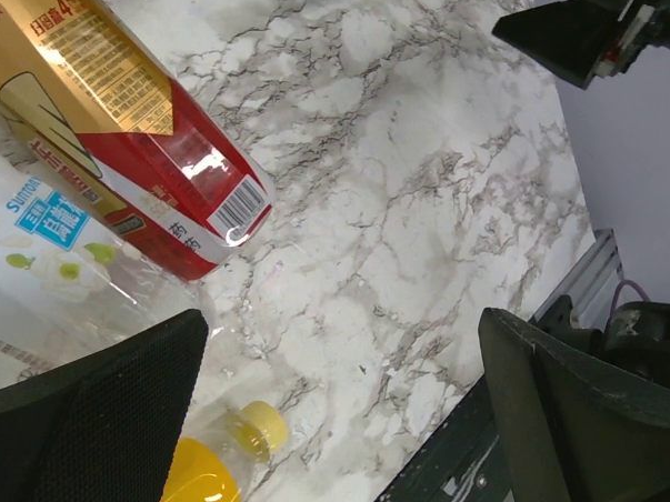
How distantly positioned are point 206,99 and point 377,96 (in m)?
0.161

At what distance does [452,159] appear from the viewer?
1.553 ft

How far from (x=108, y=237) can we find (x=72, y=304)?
3.3 centimetres

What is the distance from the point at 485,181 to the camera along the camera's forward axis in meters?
0.511

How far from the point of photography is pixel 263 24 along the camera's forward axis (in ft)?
1.102

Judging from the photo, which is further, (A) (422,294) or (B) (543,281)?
(B) (543,281)

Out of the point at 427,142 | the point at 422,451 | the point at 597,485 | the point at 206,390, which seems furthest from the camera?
the point at 427,142

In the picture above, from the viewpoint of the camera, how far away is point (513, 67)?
58.5 cm

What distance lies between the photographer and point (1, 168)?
0.595 ft

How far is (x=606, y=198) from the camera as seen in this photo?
721 millimetres

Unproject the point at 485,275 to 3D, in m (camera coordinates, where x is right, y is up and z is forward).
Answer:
(0.156, -0.026, 0.491)

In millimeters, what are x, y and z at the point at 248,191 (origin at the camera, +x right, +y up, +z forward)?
(-41, 28, 233)

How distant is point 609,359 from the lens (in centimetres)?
46.6

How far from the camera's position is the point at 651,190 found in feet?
2.211

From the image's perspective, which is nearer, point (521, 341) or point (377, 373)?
point (521, 341)

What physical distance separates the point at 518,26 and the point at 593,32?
5.4 centimetres

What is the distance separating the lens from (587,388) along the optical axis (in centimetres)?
8.1

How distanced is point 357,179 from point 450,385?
0.680 feet

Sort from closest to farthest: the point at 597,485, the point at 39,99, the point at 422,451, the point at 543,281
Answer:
the point at 597,485, the point at 39,99, the point at 422,451, the point at 543,281

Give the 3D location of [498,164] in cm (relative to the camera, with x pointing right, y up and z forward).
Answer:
(18.5, 9.7, 53.5)

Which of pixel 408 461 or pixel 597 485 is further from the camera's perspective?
pixel 408 461

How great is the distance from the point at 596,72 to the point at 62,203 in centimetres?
33.4

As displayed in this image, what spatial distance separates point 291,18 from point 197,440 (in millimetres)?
289
